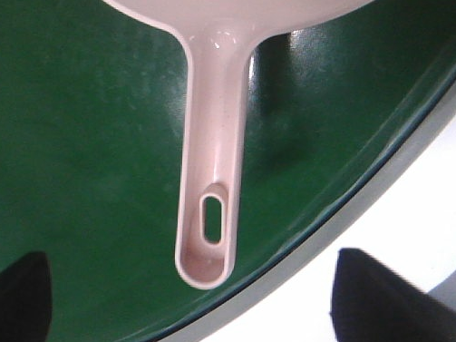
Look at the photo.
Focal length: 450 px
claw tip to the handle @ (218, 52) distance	130 millimeters
